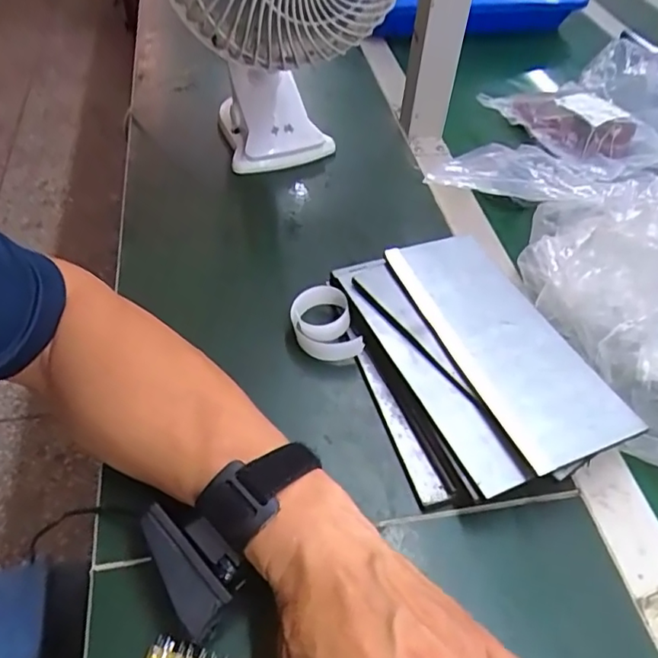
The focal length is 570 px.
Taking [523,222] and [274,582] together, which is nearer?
[274,582]

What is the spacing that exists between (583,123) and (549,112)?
0.242 feet

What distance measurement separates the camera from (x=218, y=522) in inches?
11.42

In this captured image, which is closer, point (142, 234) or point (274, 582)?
point (274, 582)

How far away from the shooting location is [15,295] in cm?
31.5

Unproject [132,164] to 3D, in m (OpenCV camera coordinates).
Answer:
(-0.201, -0.169, 0.586)

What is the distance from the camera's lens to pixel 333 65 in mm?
752

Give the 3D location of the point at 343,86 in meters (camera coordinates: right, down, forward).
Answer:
(0.019, -0.308, 0.727)

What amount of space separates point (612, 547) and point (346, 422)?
0.591ft

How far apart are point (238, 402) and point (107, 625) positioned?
139 millimetres

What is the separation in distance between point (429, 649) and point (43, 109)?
197.9 centimetres

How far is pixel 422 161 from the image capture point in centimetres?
60.3

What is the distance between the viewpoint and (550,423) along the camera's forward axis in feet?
1.138

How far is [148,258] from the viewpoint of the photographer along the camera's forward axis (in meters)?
0.516

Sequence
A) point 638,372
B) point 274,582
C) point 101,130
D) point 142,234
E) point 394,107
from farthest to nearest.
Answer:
point 101,130 → point 394,107 → point 142,234 → point 638,372 → point 274,582

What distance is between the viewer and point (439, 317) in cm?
40.8

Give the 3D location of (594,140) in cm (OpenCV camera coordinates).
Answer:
(29.5, -20.9, 63.7)

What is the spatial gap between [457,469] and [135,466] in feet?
0.620

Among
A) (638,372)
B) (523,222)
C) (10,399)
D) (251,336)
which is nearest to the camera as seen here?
(638,372)

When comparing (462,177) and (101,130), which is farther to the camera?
(101,130)

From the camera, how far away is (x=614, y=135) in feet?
2.067

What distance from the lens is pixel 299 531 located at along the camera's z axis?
281 millimetres

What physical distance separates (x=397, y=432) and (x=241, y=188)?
1.010 feet
